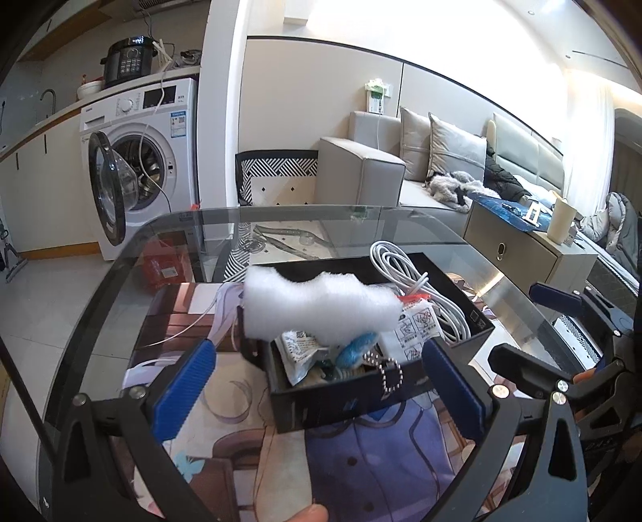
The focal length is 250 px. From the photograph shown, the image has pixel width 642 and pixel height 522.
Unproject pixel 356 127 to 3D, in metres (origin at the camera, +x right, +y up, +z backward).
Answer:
(0.228, 0.853, -1.326)

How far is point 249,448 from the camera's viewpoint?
14.0 cm

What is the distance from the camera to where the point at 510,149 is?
150.0 cm

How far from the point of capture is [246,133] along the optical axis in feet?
4.379

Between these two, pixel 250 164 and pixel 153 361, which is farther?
pixel 250 164

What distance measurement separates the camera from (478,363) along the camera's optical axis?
0.214 metres

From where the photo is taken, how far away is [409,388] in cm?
16.3

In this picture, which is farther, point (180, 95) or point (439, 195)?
point (439, 195)

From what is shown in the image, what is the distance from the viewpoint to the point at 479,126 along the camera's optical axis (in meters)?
1.499

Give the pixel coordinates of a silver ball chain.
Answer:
(387, 374)

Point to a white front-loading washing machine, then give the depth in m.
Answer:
[137, 161], 0.780 m

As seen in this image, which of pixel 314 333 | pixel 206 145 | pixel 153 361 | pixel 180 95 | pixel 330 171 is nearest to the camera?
pixel 314 333

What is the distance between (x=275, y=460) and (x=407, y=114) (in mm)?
1612

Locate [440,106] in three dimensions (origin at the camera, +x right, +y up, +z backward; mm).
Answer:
(902, 1201, -1391)

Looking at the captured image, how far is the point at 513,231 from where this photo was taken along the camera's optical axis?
2.003ft

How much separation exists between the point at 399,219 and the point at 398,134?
43.99 inches

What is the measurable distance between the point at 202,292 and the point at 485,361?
1.126 feet

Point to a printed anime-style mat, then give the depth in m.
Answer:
(361,474), 0.129 m

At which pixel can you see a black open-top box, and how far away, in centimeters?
[381, 398], 15.7 centimeters

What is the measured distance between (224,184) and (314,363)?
101.4 cm

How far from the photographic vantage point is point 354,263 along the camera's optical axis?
0.755ft

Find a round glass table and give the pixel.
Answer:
(133, 257)

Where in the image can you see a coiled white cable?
(417, 281)
